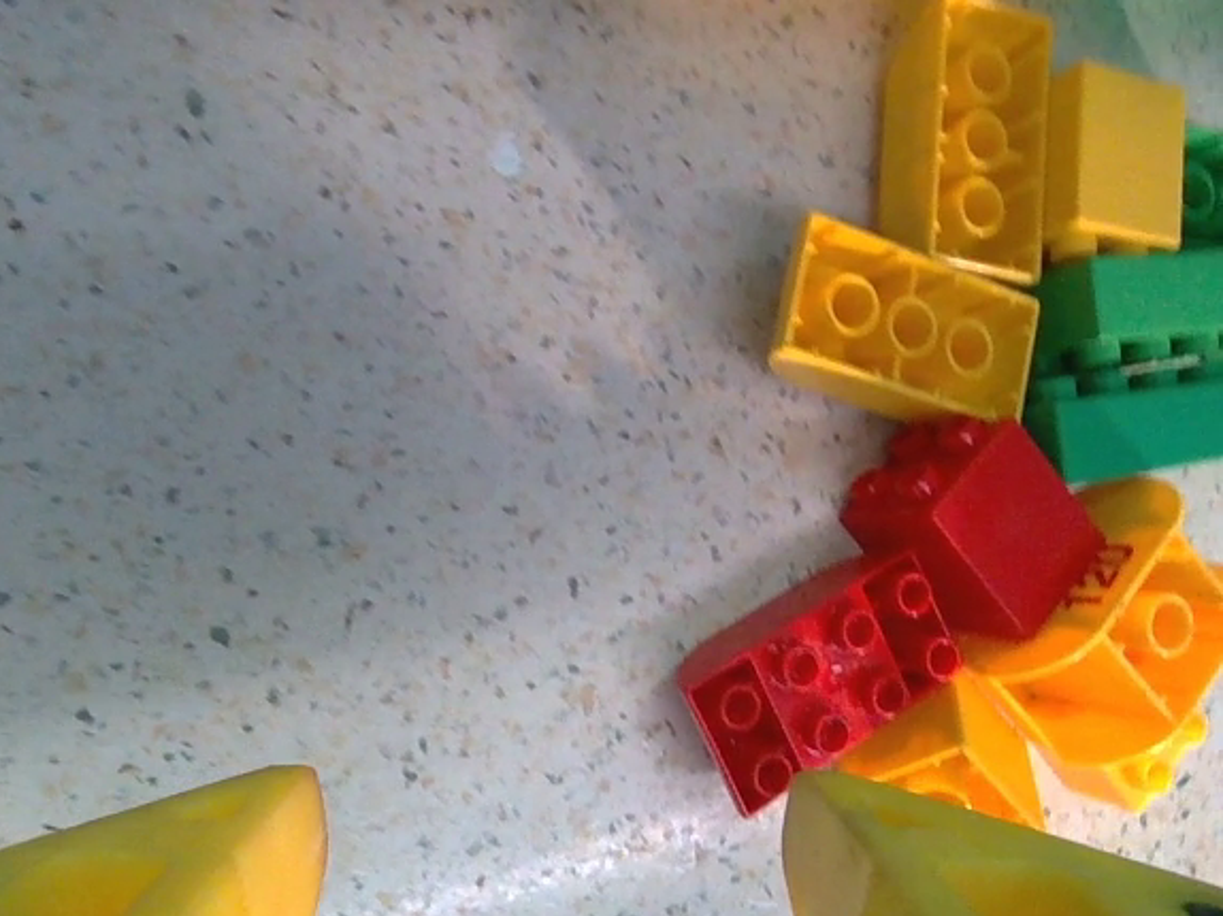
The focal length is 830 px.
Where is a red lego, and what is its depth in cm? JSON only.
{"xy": [964, 495], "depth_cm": 17.4}
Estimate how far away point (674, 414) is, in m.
0.191
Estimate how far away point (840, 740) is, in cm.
17.5
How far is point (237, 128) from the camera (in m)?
0.166
